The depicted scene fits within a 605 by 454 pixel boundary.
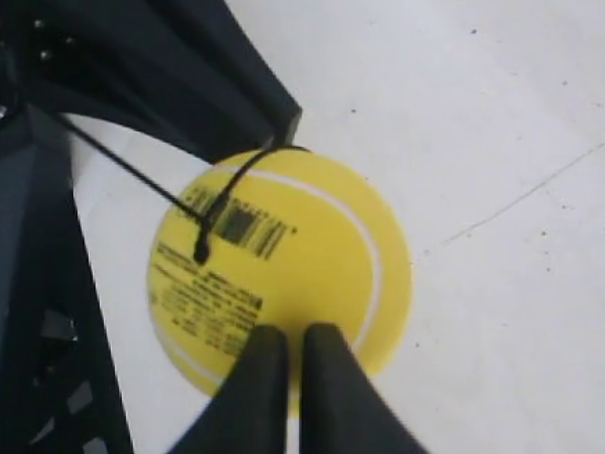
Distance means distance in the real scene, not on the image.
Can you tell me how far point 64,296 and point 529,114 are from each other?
25.1cm

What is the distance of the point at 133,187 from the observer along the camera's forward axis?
0.317m

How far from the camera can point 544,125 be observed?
0.221 m

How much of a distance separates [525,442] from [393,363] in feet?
0.144

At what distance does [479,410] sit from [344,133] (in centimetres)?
11.5

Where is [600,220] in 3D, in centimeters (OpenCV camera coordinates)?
(8.6, -0.2, 19.9)

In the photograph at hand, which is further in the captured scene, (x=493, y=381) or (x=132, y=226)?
(x=132, y=226)

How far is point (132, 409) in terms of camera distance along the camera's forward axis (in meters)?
0.260

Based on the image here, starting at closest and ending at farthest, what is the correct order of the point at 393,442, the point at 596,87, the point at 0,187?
the point at 393,442, the point at 596,87, the point at 0,187

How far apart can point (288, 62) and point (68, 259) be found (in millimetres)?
149

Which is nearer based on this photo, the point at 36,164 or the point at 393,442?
the point at 393,442

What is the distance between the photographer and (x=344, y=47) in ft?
0.929

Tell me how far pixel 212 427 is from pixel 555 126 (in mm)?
172

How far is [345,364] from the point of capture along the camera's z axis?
0.101 meters

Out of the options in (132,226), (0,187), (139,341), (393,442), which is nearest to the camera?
(393,442)

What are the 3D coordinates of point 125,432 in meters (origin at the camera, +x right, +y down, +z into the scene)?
(-0.066, 0.077, 0.260)

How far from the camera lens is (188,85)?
0.462 ft

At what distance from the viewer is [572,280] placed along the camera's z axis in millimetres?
195

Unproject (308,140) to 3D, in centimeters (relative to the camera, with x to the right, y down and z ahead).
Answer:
(0.2, -3.5, 27.0)

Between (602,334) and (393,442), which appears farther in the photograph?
(602,334)

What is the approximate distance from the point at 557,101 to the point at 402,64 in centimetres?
6.4

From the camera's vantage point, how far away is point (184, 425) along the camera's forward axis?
0.805 feet

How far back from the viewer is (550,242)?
8.00 inches
